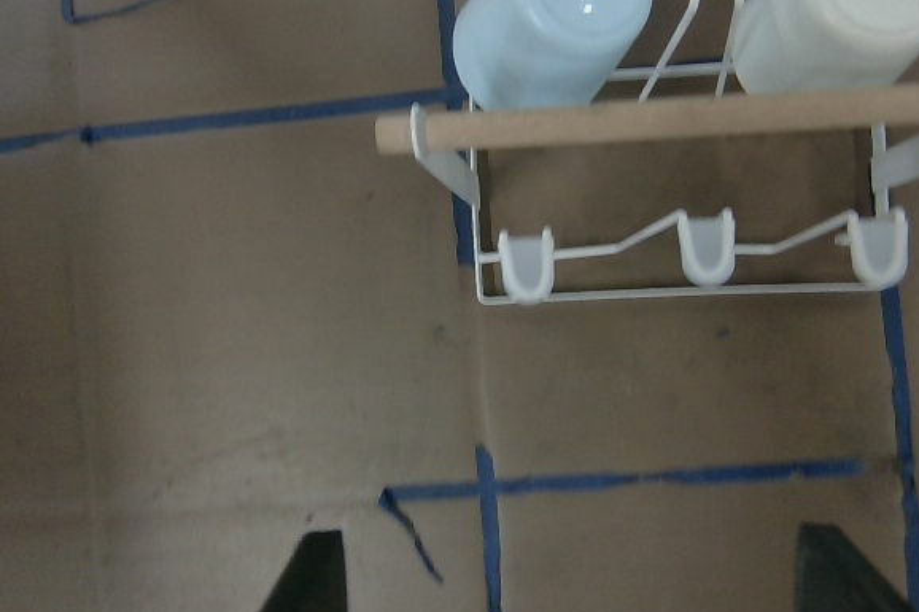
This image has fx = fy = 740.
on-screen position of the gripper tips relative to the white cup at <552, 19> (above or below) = Below
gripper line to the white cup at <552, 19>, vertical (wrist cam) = Up by 14.6 cm
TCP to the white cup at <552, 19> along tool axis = 13.4 cm
